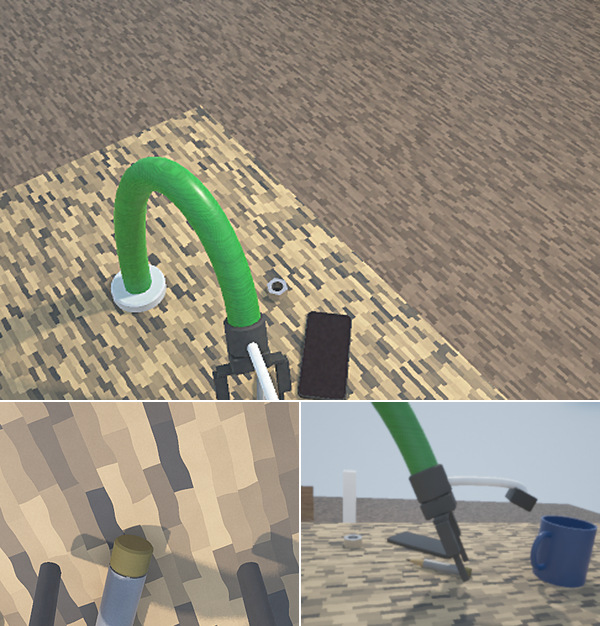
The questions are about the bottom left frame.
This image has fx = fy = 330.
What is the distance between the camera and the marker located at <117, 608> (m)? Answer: 0.134 m
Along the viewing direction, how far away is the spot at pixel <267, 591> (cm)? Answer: 15.6 cm
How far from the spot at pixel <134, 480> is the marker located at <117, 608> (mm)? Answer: 52 mm
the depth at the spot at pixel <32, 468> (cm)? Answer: 12.6 cm
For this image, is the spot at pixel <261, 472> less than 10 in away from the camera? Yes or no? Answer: Yes
